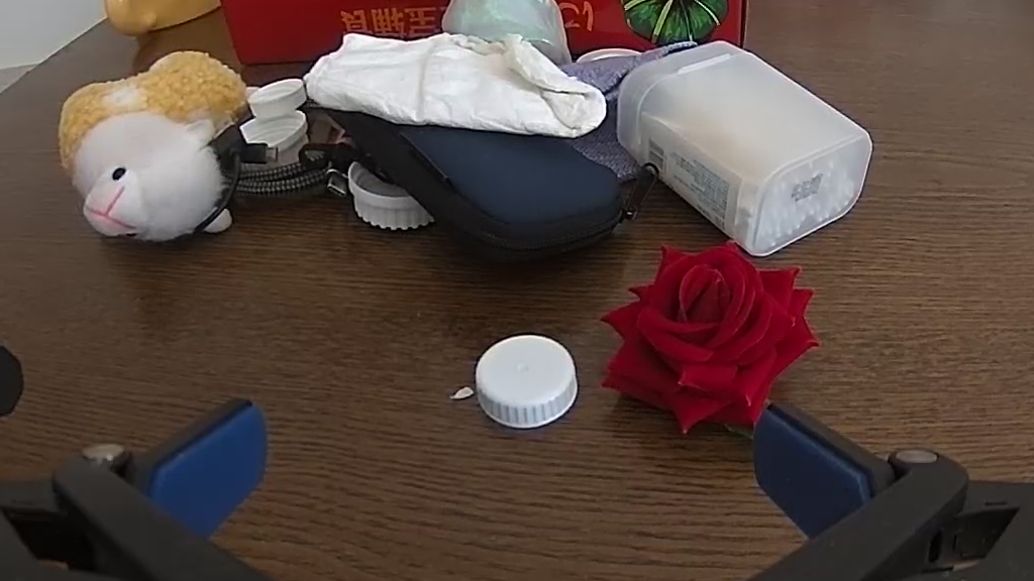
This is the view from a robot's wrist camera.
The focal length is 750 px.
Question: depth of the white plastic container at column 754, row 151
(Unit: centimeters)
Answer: Approximately 25 centimeters.

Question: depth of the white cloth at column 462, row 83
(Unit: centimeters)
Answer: Approximately 28 centimeters.

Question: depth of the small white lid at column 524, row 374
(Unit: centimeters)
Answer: Approximately 22 centimeters.

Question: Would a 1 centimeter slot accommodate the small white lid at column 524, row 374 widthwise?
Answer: No.

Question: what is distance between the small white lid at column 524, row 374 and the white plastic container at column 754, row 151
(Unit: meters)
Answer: Approximately 0.11 meters.

